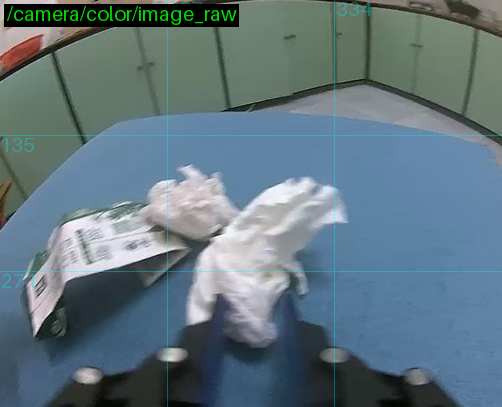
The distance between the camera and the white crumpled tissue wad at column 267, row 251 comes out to 5 in.
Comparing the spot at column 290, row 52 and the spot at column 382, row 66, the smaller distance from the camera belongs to the spot at column 290, row 52.
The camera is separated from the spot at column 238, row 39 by 55 in.
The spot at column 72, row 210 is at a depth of 10 in.
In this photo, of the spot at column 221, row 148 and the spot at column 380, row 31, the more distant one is the spot at column 380, row 31.
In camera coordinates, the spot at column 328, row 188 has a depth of 6 in.
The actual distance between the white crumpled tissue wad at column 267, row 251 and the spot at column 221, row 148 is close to 7 in.
